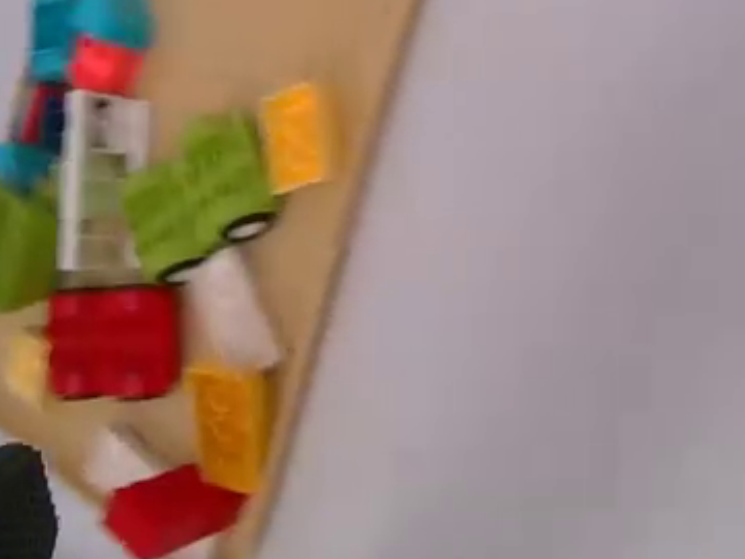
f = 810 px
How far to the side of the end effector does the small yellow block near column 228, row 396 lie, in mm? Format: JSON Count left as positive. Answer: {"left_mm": 101}
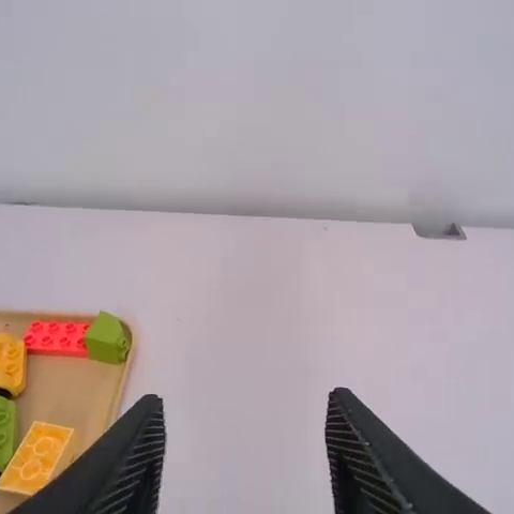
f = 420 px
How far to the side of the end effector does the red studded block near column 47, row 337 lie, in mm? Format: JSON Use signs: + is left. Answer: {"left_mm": 182}
